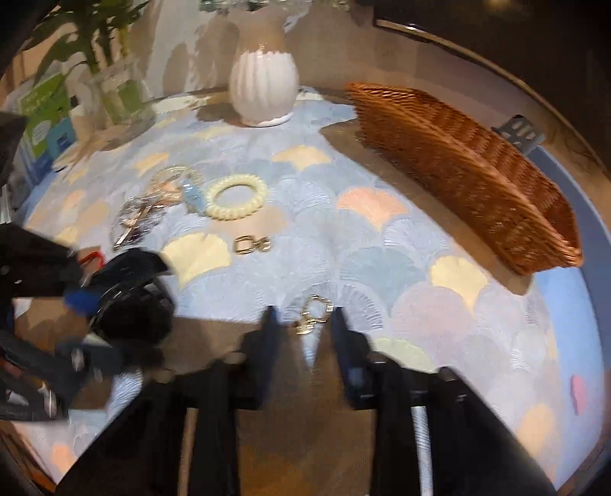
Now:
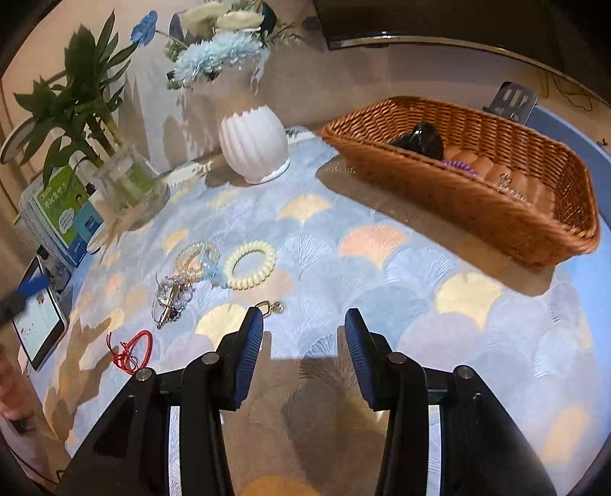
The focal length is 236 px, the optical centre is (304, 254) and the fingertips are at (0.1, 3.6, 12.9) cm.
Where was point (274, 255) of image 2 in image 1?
[266, 191]
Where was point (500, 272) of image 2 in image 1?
[489, 265]
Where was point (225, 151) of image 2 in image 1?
[233, 85]
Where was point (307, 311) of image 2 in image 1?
[299, 254]
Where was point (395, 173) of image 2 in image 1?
[408, 145]
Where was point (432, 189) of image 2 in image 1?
[442, 170]
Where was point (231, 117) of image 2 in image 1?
[253, 52]
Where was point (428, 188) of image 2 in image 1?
[438, 169]
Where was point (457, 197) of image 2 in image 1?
[466, 183]
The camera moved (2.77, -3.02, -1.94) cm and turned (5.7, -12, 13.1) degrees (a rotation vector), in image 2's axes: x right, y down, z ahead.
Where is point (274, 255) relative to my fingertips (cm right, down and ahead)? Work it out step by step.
Match in image 1: (266, 191)
Lens distortion: small
Corrected for the turn = (266, 191) rotated by (-5.7, 12, -13.1) degrees = (305, 221)
Shift in y = 221 − 255 = -34 px
Pixels from centre = 221 − 254 = -33 px
Depth = (focal length × move down − pixels from centre × move ahead) ÷ shift = (236 × (-3.02) − (-33) × (-1.94)) ÷ (-34) = (-712.72 − 64.02) ÷ (-34) = -776.74 ÷ (-34) = 22.8 cm
Right of the camera = (x − centre x) × depth ÷ focal length = (274 − 304) × 22.8 ÷ 236 = -2.9 cm
Down from the camera = (y − centre y) × depth ÷ focal length = (255 − 254) × 22.8 ÷ 236 = 0.1 cm
From the fingertips = (right, down, depth) − fingertips = (-2.9, 0.1, 22.8) − (0.1, 3.6, 12.9) = (-3.0, -3.5, 9.9) cm
Between the fingers? no
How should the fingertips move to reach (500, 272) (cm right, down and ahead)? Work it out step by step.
Match in image 1: (489, 265)
Lens distortion: large, but it mostly cancels out here
Corrected for the turn = (489, 265) rotated by (-5.7, 12, -13.1) degrees = (586, 235)
Shift in x = 586 − 500 = 86 px
Pixels from centre = 586 − 304 = 282 px
Depth = (focal length × move right − pixels from centre × move ahead) ÷ shift = (236 × 2.77 − 282 × (-1.94)) ÷ 86 = (653.72 − (-547.08)) ÷ 86 = 1200.8 ÷ 86 = 14.0 cm
Right of the camera ≈ 15.7 cm
Down from the camera ≈ 1.5 cm
From the fingertips = (right, down, depth) − fingertips = (15.7, 1.5, 14.0) − (0.1, 3.6, 12.9) = (15.6, -2.1, 1.1) cm
Between the fingers? no
